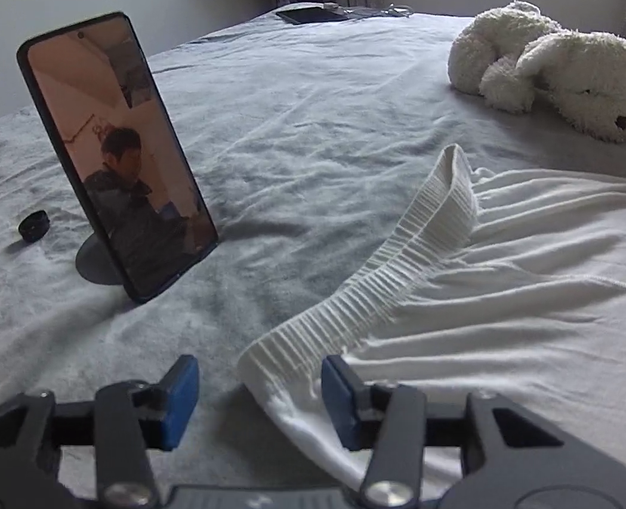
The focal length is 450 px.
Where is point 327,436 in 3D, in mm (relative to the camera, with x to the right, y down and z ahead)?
(7, 68, 158)

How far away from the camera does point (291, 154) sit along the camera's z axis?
0.382m

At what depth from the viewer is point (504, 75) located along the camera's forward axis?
439 millimetres

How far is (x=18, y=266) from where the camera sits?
0.277 m

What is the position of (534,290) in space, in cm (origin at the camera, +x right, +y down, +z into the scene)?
(11.4, 1.8, 20.7)

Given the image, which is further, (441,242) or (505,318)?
(441,242)

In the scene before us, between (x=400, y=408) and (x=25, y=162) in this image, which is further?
(x=25, y=162)

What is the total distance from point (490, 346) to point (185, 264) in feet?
0.594

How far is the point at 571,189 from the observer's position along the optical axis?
0.304 m

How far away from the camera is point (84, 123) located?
0.208 metres

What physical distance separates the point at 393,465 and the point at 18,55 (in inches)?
9.35

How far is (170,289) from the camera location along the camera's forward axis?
248 millimetres

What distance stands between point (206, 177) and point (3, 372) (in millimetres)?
227

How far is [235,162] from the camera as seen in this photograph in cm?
37.6

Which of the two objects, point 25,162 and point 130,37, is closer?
point 130,37

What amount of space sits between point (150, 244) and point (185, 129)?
0.864 ft

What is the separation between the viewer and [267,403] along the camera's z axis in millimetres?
168
